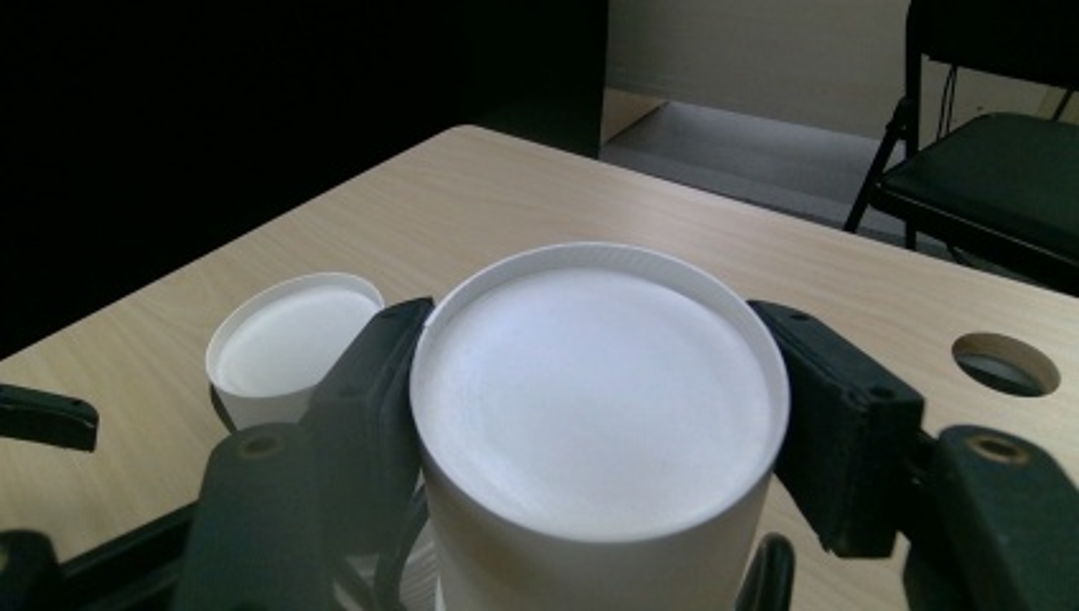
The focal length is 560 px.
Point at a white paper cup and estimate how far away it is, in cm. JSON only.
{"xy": [278, 342], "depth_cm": 16.5}
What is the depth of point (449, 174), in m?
0.563
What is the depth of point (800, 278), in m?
0.387
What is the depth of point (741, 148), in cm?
182.6
